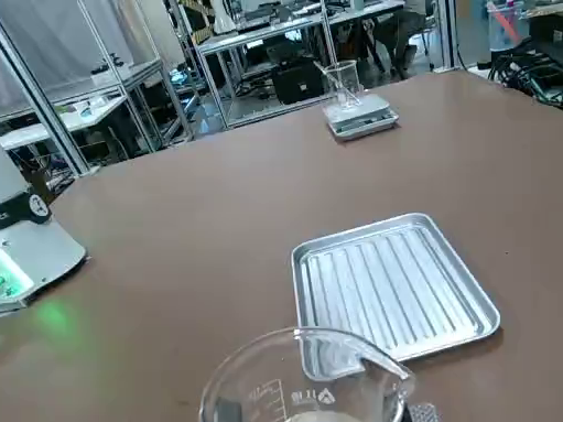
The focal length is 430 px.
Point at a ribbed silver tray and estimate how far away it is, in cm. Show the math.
Pixel: (387, 281)
Edges: (298, 317), (467, 270)
Apparent size = √((467 − 298)² + (317 − 270)²) = 175 px
True size ≈ 19.6 cm
Depth = focal length × true size ÷ apparent size = 430 × 19.6 ÷ 175 = 48.2 cm
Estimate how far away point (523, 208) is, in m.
0.58
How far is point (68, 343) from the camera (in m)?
0.57
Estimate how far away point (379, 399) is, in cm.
14.7
